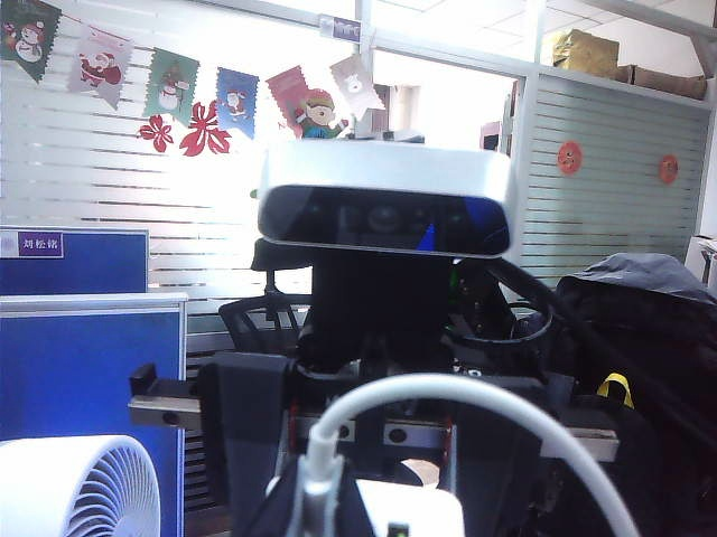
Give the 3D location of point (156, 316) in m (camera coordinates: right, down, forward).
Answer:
(-0.282, 0.062, 0.678)

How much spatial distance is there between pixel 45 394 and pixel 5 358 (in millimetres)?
63

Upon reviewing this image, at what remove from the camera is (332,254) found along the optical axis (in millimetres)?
181

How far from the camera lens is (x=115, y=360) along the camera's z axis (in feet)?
2.168

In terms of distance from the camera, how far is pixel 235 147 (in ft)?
4.635

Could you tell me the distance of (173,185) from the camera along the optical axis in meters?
1.370

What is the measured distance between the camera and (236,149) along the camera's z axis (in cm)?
141.3

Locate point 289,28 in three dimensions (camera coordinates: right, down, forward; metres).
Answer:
(-0.220, -0.676, 1.429)

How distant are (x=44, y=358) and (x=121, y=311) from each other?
101 mm

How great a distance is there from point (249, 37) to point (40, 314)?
3.403ft

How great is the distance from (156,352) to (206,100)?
906mm

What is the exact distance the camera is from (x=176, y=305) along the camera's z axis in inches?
27.18

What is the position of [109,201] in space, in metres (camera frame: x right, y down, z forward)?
(-0.669, -0.176, 1.321)

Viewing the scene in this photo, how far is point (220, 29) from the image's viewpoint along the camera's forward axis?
136.2 cm

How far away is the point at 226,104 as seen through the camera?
1.391 metres

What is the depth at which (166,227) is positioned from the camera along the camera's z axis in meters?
1.375
